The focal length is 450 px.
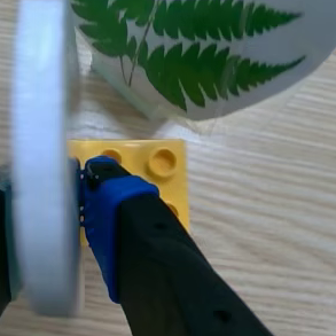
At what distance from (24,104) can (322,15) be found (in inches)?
2.57

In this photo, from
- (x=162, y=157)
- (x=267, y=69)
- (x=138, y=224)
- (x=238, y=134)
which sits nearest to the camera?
(x=138, y=224)

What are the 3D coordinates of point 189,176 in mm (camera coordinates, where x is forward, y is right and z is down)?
(174, 8, 3)

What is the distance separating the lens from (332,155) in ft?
0.613

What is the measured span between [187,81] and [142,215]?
4.9 centimetres

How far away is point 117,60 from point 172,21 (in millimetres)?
31

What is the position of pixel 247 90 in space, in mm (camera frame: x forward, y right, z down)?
(122, 20, -21)

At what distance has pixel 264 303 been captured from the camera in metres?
0.170

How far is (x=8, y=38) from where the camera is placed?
0.563ft

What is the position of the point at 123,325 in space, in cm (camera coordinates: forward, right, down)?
(15.9, -1.6, 5.6)

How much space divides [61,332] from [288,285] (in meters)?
0.085

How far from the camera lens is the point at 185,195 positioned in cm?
13.9

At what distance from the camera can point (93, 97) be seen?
0.173 metres

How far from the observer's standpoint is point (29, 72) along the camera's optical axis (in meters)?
0.083

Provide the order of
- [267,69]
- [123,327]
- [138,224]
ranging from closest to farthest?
[138,224]
[267,69]
[123,327]

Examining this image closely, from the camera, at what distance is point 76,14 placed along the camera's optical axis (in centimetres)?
13.9

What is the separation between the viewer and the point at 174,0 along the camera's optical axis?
4.51 inches

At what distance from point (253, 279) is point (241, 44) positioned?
3.72 inches

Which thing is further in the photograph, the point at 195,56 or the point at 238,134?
the point at 238,134

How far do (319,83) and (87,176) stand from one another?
118 mm

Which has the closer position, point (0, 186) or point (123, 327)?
point (0, 186)

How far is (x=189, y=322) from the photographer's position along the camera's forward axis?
2.58 inches

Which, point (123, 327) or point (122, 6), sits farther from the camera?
point (123, 327)
